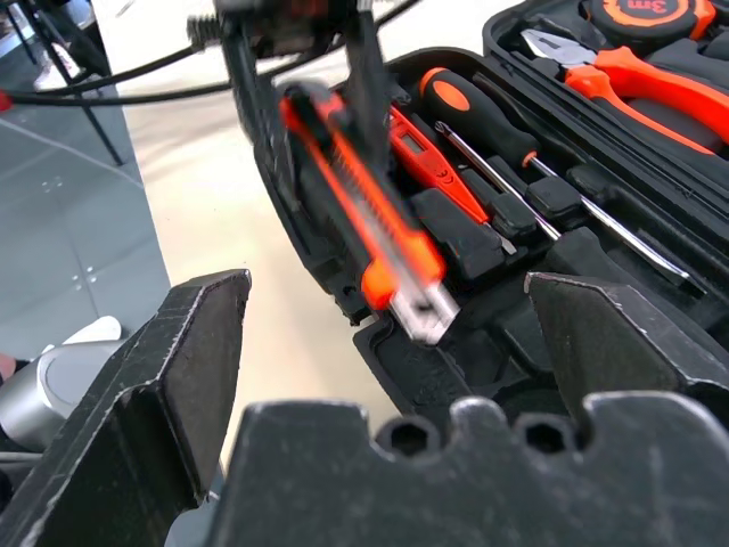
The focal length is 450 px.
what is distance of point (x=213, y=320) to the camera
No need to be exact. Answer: Around 3 in
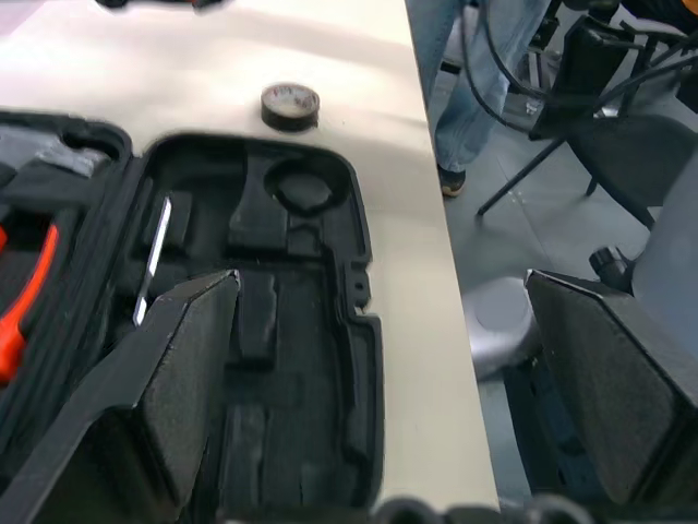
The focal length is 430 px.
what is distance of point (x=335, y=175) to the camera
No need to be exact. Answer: Around 12 in
